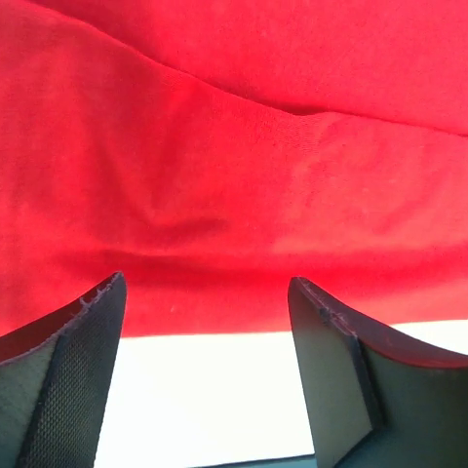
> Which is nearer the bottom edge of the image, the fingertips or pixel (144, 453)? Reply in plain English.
Pixel (144, 453) is closer to the bottom edge than the fingertips.
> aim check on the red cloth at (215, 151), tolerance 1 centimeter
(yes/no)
No.
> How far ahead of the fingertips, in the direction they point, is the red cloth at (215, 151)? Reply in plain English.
That'd be 4.8 centimeters.
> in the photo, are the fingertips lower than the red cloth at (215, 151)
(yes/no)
Yes.
